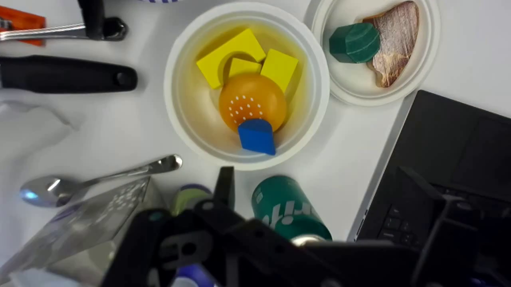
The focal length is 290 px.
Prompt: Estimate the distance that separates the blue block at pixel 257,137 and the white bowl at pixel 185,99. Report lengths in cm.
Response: 7.7

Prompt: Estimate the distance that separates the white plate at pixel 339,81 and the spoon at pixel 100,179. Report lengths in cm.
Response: 29.5

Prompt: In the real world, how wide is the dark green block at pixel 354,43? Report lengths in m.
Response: 0.051

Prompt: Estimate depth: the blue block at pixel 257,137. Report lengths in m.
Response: 0.282

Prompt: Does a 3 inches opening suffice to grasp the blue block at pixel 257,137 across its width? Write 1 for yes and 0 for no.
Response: 1

